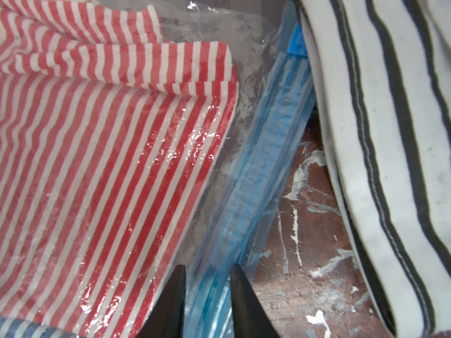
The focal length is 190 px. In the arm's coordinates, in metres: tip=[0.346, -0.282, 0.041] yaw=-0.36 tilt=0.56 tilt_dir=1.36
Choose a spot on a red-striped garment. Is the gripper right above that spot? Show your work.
Red-striped garment: pixel (84, 114)
Spot straight below the gripper: (209, 257)
Gap right in the image ≈ -0.072 m
Gap up in the image ≈ 0.081 m
Image right, in the arm's axes = (cos(yaw), sin(yaw)) = (cos(-0.36), sin(-0.36)) = (0.936, -0.352)
Image up, in the arm's axes = (-sin(yaw), cos(yaw)) = (0.352, 0.936)
Move = gap right * image right + gap up * image up = -0.072 * (0.936, -0.352) + 0.081 * (0.352, 0.936) = (-0.039, 0.101) m
Goal = tip + move = (0.346, -0.282) + (-0.039, 0.101) = (0.307, -0.181) m
Distance to move = sqrt((-0.039)^2 + 0.101^2) = 0.108 m
Lined up (within 0.02 m)? 0.108 >= 0.02, so no
